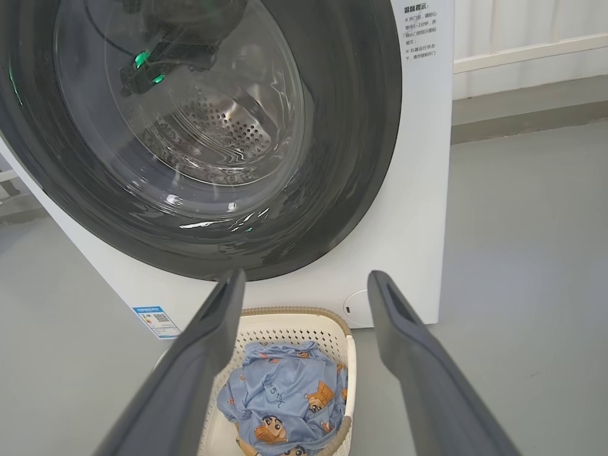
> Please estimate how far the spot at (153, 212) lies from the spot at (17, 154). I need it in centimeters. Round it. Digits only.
18
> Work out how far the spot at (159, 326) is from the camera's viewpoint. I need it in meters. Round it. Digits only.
0.63
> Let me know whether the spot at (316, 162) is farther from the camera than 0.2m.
Yes
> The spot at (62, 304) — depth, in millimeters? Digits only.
857
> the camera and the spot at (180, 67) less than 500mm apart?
Yes
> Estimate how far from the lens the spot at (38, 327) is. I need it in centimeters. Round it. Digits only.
80
